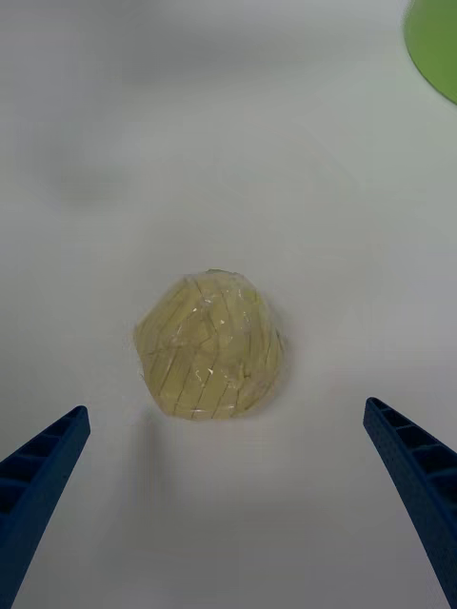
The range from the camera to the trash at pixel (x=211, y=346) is 14cm.
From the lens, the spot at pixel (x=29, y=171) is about 23cm away.
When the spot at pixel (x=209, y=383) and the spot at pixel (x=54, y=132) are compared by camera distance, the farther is the spot at pixel (x=54, y=132).
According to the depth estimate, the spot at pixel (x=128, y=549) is 18cm from the camera.
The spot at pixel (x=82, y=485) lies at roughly 18cm from the camera.
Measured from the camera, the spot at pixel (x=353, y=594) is 17cm away.
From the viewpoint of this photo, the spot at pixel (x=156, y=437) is 19cm away.
